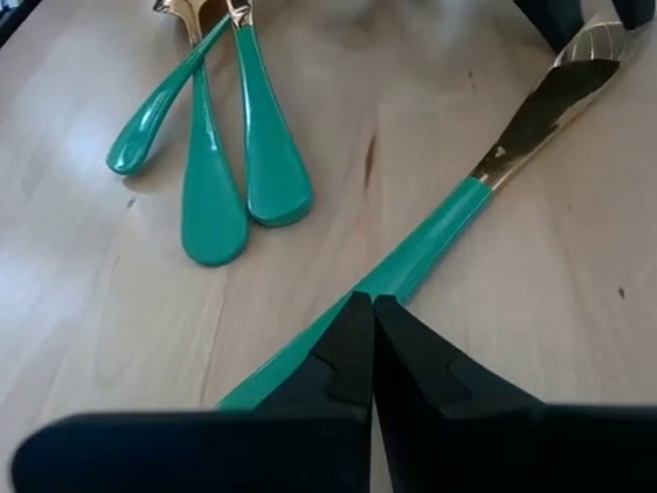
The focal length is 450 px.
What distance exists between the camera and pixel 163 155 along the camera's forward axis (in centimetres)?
18.7

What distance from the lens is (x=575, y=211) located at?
134 mm

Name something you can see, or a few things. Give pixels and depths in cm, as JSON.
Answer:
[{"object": "long utensil", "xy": [494, 170], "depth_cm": 14.2}]

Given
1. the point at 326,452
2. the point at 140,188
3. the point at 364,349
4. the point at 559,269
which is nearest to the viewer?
the point at 326,452

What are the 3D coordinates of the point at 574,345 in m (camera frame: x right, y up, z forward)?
(0.063, -0.025, 0.114)

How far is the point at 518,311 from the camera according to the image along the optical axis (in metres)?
0.12

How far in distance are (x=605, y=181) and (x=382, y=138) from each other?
0.07m

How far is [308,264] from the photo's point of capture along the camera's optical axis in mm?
145

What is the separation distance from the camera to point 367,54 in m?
0.19

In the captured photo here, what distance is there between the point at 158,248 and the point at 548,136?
0.14 m

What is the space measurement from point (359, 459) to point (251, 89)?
16.9 centimetres

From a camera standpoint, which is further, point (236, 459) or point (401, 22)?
point (401, 22)

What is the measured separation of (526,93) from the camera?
0.16m

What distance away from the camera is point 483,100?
16.7 cm

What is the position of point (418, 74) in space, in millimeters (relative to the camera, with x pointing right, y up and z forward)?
(36, 70, 181)

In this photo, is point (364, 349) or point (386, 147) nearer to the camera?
point (364, 349)

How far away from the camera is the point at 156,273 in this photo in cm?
15.6

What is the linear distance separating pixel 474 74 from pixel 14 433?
0.20 m
